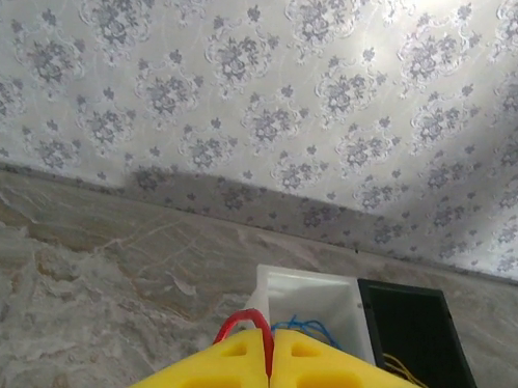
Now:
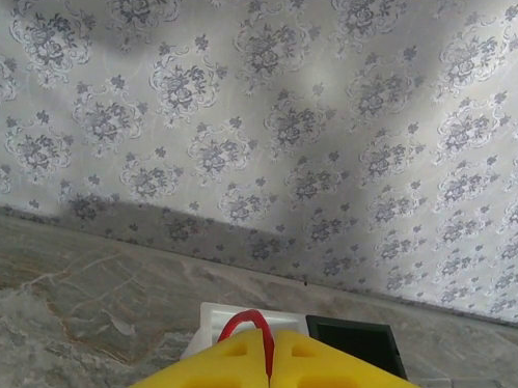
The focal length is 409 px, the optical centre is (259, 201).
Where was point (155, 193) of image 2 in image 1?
[211, 163]
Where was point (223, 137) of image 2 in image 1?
[275, 106]
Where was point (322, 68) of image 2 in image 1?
[372, 33]
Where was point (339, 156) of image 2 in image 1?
[390, 121]
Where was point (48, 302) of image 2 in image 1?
[118, 264]
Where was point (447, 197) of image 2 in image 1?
[504, 161]
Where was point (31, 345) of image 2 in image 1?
[106, 302]
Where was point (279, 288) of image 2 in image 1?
[331, 255]
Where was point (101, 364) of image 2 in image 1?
[167, 320]
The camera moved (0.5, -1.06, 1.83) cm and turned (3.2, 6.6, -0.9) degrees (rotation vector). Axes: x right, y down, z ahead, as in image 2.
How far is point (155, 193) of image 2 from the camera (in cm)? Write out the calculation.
Match in image 1: (211, 163)
Lens distortion: small
Corrected for the turn = (211, 163) rotated by (-3.2, -6.6, 0.9) degrees = (163, 184)
Shift in y = 184 - 193 = -9 px, too small to triangulate
Estimated depth ≈ 47.5 cm
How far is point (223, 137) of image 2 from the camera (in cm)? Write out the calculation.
Match in image 1: (275, 106)
Lens distortion: small
Corrected for the turn = (275, 106) rotated by (-3.2, -6.6, 0.9) degrees = (229, 130)
Shift in y = 130 - 137 = -7 px, too small to triangulate
Estimated depth ≈ 42.3 cm
